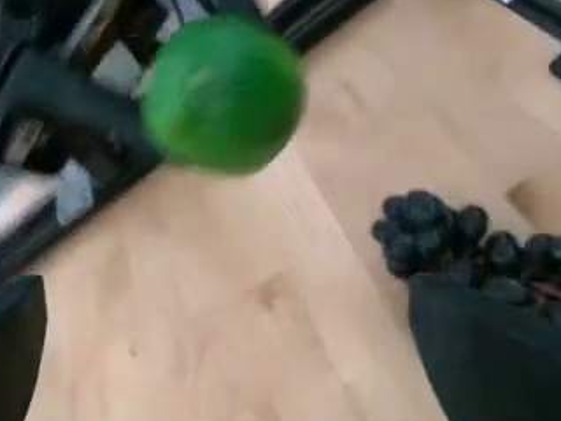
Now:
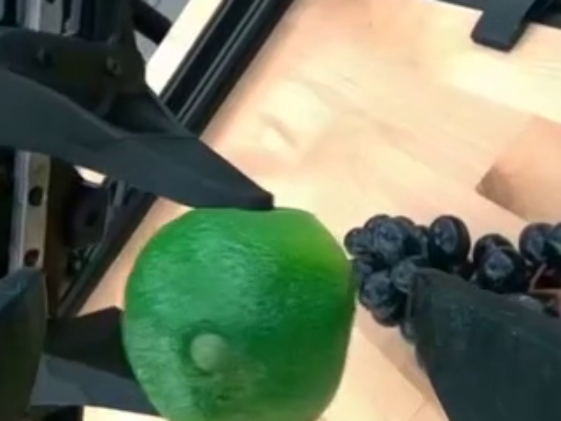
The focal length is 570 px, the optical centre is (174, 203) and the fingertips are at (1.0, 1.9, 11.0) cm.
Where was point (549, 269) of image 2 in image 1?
[541, 267]
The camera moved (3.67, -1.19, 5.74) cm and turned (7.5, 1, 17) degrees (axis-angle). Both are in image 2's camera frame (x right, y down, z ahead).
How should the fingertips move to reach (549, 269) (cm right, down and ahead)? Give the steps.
In image 1: (541, 267)
Lens distortion: small
Corrected for the turn = (541, 267) rotated by (-7.5, -1, -17) degrees = (545, 232)
Shift in y = 232 − 269 = -37 px
Pixels from centre = 232 − 203 = 29 px
Depth = (focal length × move down − pixels from centre × move ahead) ÷ shift = (570 × (-1.19) − 29 × 5.74) ÷ (-37) = (-678.3 − 166.46) ÷ (-37) = -844.76 ÷ (-37) = 22.8 cm
Right of the camera ≈ 15.2 cm
Down from the camera ≈ 2.7 cm
Offset = (right, down, depth) − fingertips = (15.2, 2.7, 22.8) − (1.0, 1.9, 11.0) = (14.2, 0.8, 11.8) cm
Is that point where the fingertips would close? no
